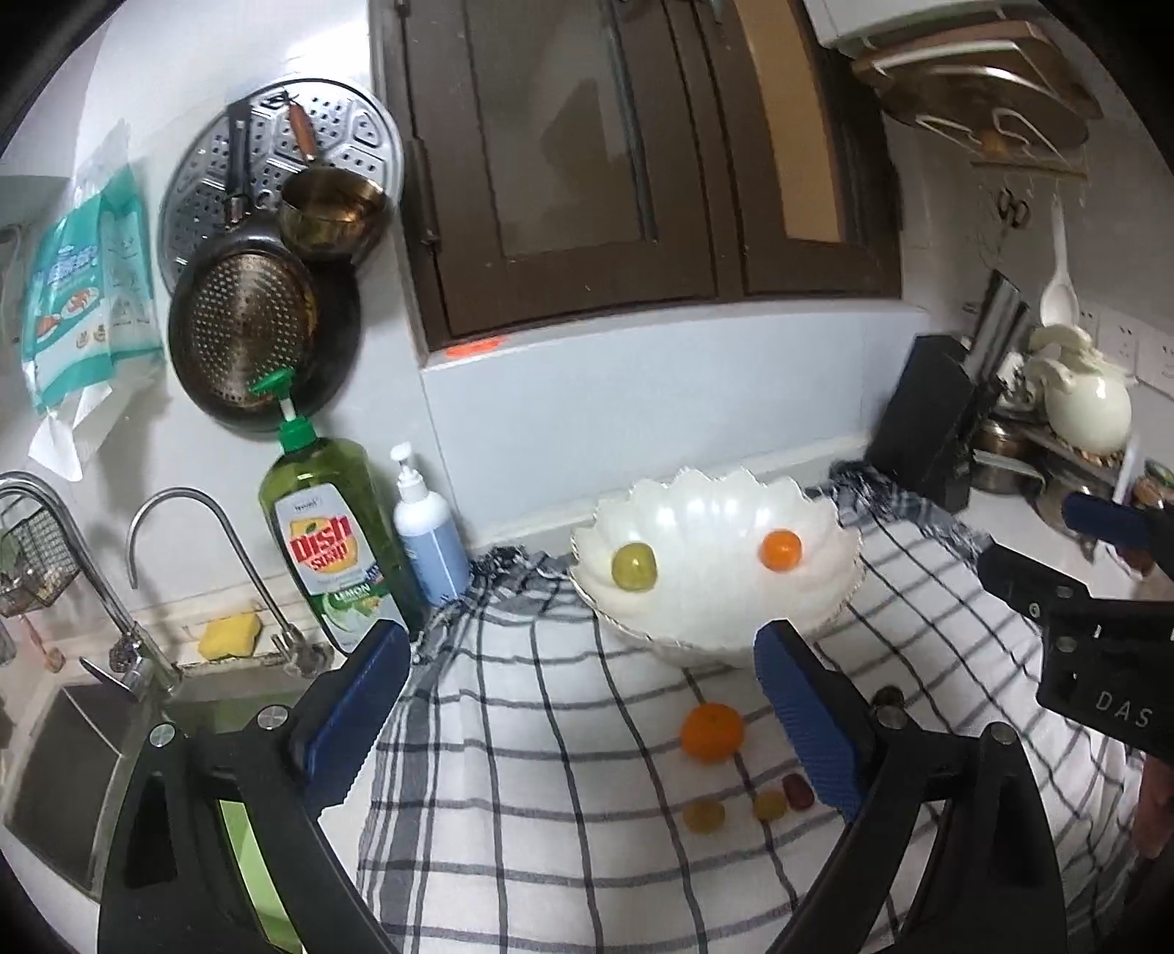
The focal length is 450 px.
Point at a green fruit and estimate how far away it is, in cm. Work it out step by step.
Pixel: (633, 564)
Opposite edges: (634, 542), (634, 591)
Span in pixels = 591 - 542 = 49 px
Real span ≈ 4.9 cm
Depth = focal length × real span / span in pixels = 450 × 4.9 / 49 = 45.0 cm
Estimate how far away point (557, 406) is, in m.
0.48
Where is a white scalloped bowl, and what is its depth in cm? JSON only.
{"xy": [711, 597], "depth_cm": 43.3}
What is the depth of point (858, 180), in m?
0.48
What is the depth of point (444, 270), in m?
0.44
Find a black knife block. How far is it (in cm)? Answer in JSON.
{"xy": [935, 409], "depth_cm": 42.7}
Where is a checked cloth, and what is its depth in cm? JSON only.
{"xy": [536, 780], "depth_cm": 29.1}
